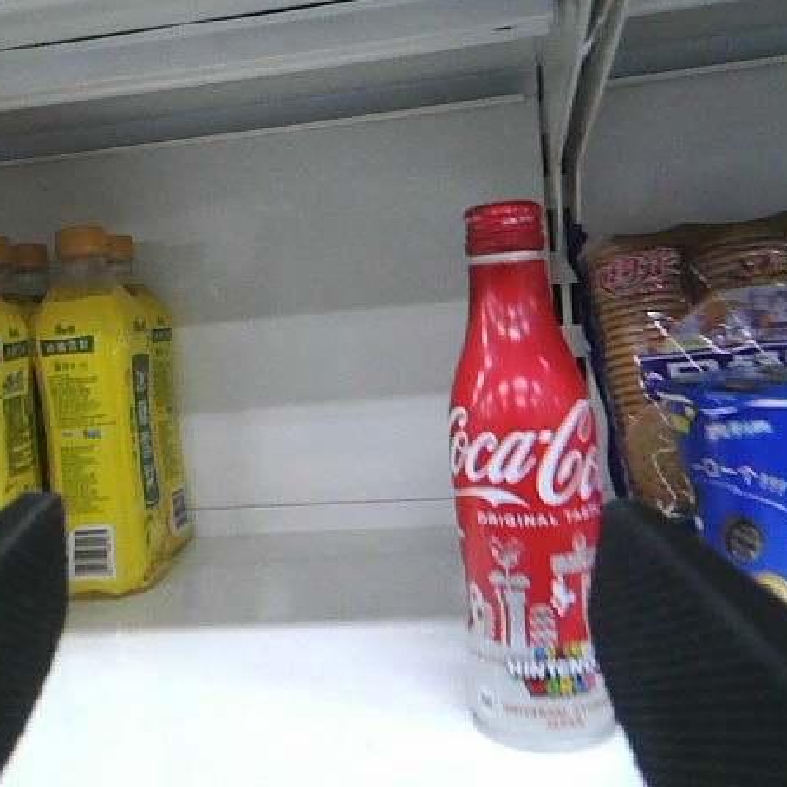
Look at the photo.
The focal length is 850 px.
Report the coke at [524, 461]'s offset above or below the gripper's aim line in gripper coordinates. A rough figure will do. down: 7 cm
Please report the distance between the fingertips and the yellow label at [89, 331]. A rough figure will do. 39 cm
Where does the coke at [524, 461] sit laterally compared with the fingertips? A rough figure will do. right: 6 cm
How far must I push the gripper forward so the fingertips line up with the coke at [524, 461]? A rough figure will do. 15 cm
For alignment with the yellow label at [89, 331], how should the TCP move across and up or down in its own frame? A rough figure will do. left: 14 cm; down: 10 cm
